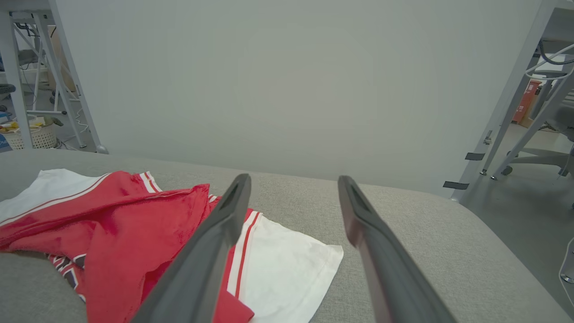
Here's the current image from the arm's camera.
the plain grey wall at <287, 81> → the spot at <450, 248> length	46.2 centimetres
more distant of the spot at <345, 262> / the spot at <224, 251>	The spot at <345, 262>
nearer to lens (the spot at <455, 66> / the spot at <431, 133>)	The spot at <455, 66>
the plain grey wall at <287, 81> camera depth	54.8 centimetres
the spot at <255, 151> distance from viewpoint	65.3 centimetres
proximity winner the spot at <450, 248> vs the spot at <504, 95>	The spot at <450, 248>
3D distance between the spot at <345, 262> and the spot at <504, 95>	54.5 centimetres
